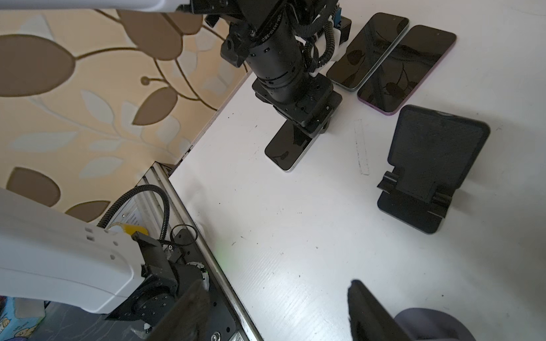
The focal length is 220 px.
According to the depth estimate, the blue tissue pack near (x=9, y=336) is 50 cm from the camera.
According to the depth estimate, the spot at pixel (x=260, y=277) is 34 cm from the camera.
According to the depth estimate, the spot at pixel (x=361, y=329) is 9 cm from the camera.
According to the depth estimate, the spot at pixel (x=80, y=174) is 48 cm from the camera.
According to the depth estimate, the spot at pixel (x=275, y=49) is 23 cm from the camera.
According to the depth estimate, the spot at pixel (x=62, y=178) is 46 cm from the camera.
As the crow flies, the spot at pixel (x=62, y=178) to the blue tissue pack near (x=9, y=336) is 36 cm.
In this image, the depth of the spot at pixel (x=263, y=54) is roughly 23 cm.
